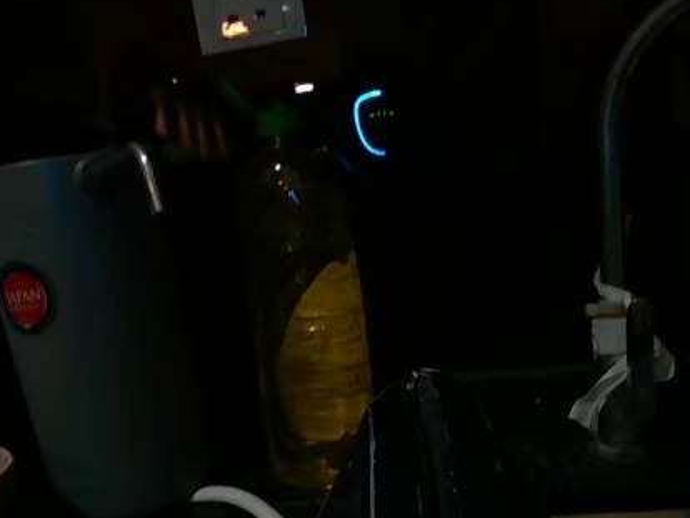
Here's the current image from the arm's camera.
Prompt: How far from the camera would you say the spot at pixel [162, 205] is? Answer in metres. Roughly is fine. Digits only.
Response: 0.34

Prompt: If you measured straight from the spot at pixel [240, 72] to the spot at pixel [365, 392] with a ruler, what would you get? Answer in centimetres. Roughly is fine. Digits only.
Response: 26

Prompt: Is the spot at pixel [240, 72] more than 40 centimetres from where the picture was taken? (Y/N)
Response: Y

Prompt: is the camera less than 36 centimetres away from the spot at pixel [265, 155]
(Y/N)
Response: N

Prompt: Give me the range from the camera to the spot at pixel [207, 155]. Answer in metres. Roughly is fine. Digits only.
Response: 0.53

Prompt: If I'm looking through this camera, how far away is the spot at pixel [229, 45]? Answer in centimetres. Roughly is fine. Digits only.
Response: 52

